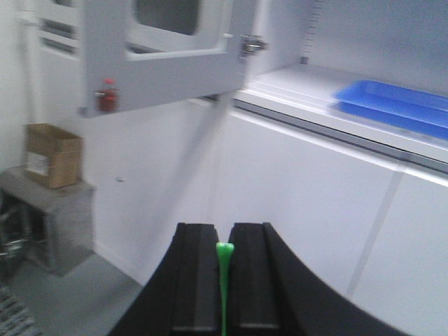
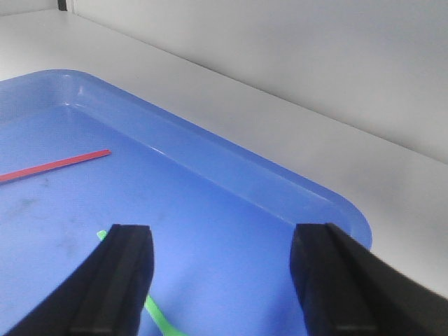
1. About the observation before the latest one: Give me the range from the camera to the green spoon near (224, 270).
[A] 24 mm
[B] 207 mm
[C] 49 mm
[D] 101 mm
[D]
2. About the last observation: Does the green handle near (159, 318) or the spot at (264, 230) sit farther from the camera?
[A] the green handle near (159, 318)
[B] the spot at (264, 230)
[B]
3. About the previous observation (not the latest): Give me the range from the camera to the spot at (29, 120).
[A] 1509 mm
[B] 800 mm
[A]
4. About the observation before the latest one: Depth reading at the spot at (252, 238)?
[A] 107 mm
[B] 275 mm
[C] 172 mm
[A]
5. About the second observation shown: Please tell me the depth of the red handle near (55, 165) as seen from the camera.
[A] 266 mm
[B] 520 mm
[A]
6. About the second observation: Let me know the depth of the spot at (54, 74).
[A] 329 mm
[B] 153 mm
[A]
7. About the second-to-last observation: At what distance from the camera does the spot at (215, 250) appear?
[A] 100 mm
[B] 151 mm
[A]
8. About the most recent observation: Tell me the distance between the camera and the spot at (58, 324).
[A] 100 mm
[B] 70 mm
[B]
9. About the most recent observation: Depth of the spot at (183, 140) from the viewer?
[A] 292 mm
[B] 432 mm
[A]
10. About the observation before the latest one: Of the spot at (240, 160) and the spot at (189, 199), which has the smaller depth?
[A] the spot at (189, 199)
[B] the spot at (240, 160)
[B]
